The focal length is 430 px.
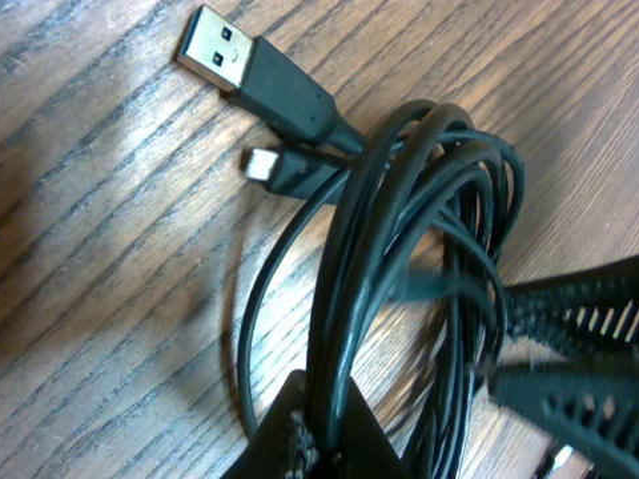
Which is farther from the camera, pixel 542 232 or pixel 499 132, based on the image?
pixel 542 232

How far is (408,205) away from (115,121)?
61 mm

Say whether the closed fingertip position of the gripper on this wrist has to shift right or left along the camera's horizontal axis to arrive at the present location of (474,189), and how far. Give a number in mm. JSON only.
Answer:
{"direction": "right", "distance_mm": 50}

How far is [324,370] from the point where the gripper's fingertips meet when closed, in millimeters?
20

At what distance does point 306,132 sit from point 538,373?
0.313 feet

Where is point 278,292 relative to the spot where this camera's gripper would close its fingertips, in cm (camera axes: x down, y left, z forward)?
(-1.9, 1.2, 2.5)

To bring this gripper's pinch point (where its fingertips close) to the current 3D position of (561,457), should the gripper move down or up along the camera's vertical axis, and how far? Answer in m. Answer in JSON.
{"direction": "down", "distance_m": 0.118}

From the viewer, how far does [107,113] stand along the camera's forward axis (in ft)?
0.278

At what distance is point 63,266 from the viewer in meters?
0.087

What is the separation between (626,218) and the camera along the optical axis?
25.5 cm

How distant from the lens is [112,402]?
0.101 metres

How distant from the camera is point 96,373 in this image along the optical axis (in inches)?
3.81

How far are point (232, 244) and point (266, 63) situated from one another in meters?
0.043

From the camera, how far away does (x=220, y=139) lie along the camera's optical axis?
0.326ft

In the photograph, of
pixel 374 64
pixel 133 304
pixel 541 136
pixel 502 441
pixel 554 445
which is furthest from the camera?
pixel 554 445

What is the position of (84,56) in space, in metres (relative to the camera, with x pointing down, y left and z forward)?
(-0.034, 0.043, 0.080)

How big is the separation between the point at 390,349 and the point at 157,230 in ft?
0.312

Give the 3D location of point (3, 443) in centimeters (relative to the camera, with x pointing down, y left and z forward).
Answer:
(4.2, 6.5, 8.9)

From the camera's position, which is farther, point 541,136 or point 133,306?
point 541,136

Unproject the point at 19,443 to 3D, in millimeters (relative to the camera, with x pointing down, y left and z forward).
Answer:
(43, 63, 91)

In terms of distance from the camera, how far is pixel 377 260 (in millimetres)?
80

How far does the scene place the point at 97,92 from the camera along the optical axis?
0.083m

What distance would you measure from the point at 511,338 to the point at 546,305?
0.067 feet

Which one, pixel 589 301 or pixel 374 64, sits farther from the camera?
pixel 589 301

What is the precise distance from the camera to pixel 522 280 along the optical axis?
0.200 meters

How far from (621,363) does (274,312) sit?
9.6cm

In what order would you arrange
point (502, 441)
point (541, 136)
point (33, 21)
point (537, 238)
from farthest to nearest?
point (502, 441), point (537, 238), point (541, 136), point (33, 21)
